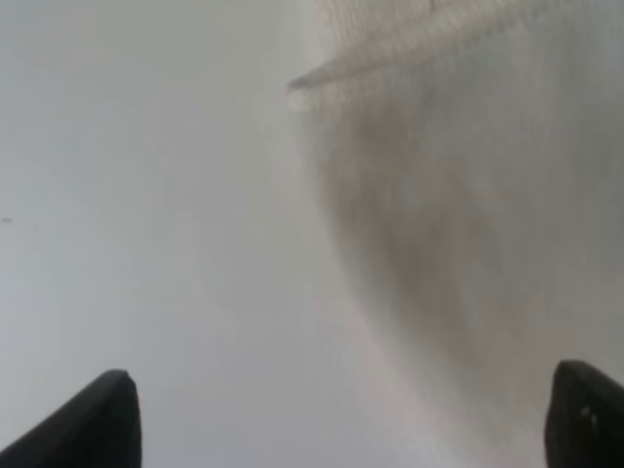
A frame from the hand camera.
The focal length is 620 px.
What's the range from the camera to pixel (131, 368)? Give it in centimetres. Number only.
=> 19.3
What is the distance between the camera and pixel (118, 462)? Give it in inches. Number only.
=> 4.3
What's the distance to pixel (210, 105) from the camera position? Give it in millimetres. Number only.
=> 180
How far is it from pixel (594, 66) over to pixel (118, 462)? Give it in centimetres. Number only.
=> 14.4
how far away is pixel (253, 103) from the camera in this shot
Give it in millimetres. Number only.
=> 178
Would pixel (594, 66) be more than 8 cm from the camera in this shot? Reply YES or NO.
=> YES
